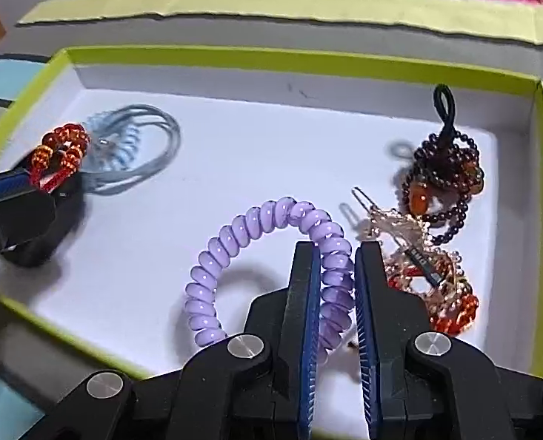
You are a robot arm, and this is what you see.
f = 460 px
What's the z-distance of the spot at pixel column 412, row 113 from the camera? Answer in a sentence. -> Measured from the camera, the spot at pixel column 412, row 113 is 20.2 cm away.
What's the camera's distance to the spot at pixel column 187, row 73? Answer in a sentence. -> The distance from the camera to the spot at pixel column 187, row 73 comes out to 23.8 cm.
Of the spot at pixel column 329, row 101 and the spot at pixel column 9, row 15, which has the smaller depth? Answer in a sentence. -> Of the spot at pixel column 329, row 101 and the spot at pixel column 9, row 15, the shallower in depth is the spot at pixel column 329, row 101.
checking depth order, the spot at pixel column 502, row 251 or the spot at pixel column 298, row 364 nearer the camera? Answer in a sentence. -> Measured from the camera, the closer of the spot at pixel column 502, row 251 and the spot at pixel column 298, row 364 is the spot at pixel column 298, row 364.
